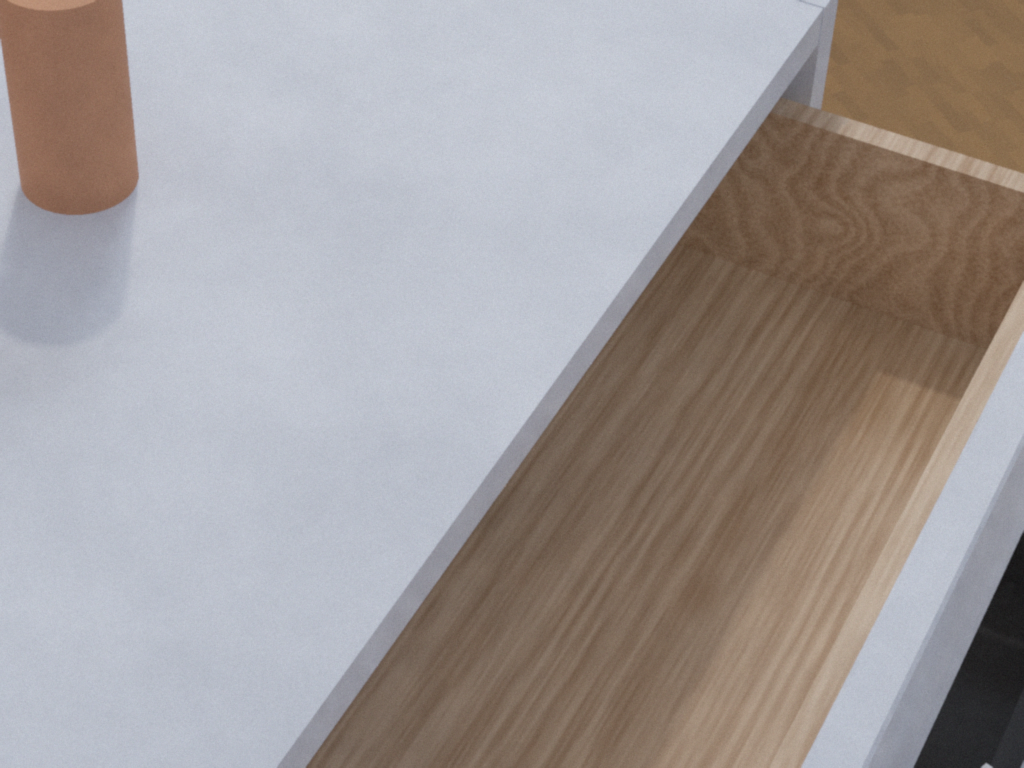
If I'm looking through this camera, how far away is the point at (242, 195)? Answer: Looks like 57.3 centimeters.
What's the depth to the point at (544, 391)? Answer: Close to 52.6 centimeters.
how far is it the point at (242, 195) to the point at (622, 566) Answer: ~13.7 centimeters
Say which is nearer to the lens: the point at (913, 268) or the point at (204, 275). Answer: It's the point at (204, 275).
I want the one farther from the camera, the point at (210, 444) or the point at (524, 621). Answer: The point at (524, 621).
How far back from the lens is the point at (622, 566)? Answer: About 60.3 centimeters from the camera.
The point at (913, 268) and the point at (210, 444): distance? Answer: About 24.2 centimeters.
